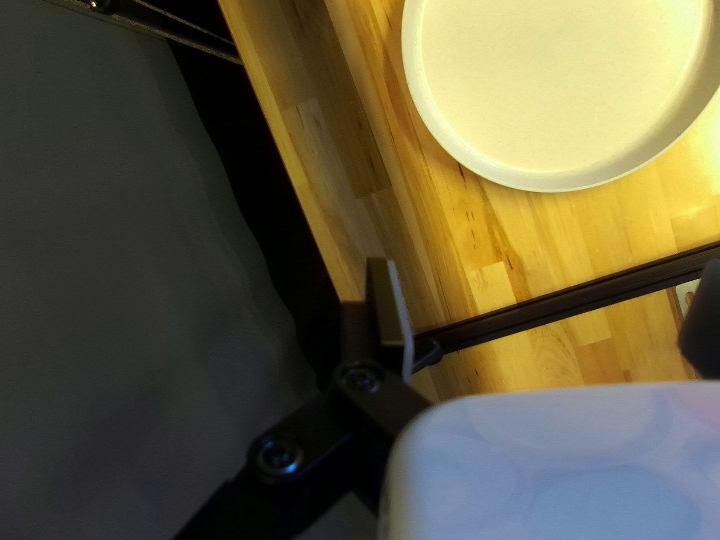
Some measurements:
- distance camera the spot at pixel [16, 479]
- around 30.7 centimeters
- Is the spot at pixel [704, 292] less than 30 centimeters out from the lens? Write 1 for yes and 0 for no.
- 1
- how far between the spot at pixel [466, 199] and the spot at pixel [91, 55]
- around 37.0 centimeters
